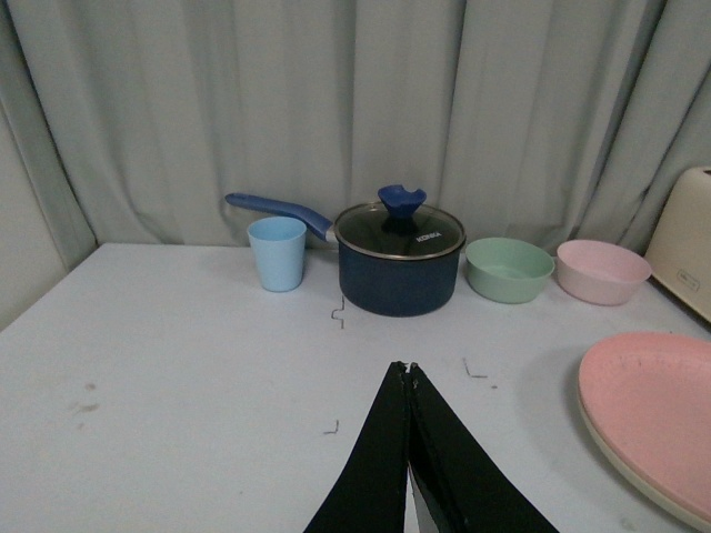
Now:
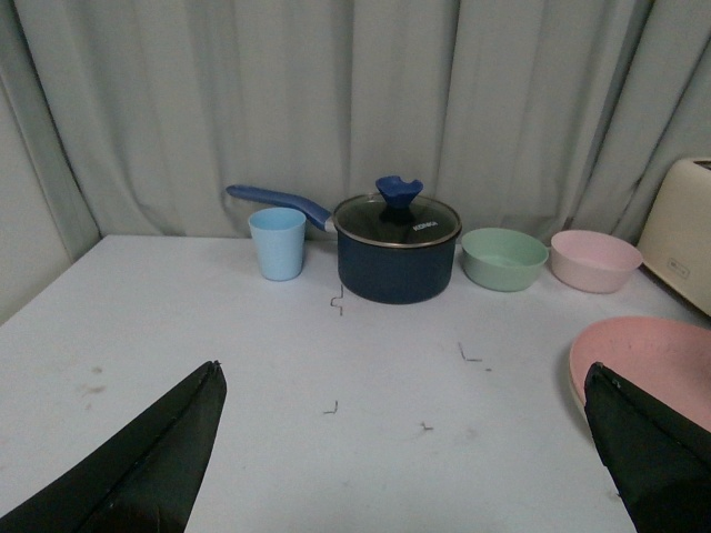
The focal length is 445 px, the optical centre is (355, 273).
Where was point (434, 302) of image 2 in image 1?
[438, 315]
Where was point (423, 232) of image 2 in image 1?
[427, 243]
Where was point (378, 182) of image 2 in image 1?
[380, 192]
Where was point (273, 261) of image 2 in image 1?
[273, 272]
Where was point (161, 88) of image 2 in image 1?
[158, 95]
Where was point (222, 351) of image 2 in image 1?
[220, 366]
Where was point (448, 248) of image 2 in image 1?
[452, 259]
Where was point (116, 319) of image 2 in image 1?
[111, 331]
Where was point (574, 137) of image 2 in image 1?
[582, 145]
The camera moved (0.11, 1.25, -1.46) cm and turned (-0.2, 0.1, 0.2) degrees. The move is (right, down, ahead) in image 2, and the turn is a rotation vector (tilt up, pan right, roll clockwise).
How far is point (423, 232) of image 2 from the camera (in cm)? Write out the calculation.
In image 1: (427, 243)
Lens distortion: small
Corrected for the turn = (427, 243) rotated by (0.2, -0.1, -0.2) degrees = (426, 241)
Shift in y = 241 − 232 = 9 px, too small to triangulate
Depth ≈ 54.4 cm
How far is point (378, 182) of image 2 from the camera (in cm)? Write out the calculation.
In image 1: (380, 192)
Lens distortion: small
Corrected for the turn = (380, 192) rotated by (0.2, -0.1, -0.2) degrees = (379, 190)
Shift in y = 190 − 182 = 8 px, too small to triangulate
Depth ≈ 57.0 cm
